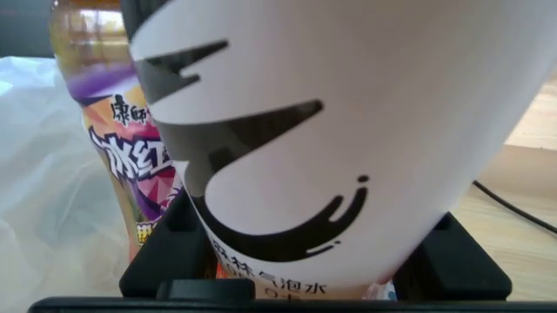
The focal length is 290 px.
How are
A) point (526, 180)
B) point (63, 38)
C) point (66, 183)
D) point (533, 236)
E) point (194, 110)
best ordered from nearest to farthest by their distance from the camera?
point (194, 110) < point (63, 38) < point (66, 183) < point (533, 236) < point (526, 180)

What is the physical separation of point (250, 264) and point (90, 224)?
199mm

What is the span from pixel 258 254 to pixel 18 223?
7.70 inches

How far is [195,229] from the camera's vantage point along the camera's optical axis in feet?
0.27

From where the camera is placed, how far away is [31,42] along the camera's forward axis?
37.2 cm

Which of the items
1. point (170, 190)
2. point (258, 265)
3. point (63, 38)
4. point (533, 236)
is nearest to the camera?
point (258, 265)

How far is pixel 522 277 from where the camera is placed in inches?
9.03

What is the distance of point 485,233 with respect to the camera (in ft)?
0.89

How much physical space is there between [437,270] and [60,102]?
0.628 ft

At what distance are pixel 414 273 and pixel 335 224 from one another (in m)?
0.04

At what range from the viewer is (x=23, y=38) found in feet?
1.21

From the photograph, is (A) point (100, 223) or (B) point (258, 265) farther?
(A) point (100, 223)

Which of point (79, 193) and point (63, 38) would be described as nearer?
point (63, 38)

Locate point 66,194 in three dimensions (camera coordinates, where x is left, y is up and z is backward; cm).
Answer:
(15.1, -3.0, -20.6)

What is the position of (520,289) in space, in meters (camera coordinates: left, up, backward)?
(-0.190, -0.106, -0.220)

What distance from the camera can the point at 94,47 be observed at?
4.83 inches

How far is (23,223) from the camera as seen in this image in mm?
184

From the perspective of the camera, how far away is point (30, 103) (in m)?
0.15

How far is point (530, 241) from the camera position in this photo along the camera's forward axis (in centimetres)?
26.6

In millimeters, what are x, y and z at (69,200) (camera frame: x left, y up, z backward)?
(151, -34, -208)

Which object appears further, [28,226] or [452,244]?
[28,226]

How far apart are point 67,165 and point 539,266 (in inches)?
14.89
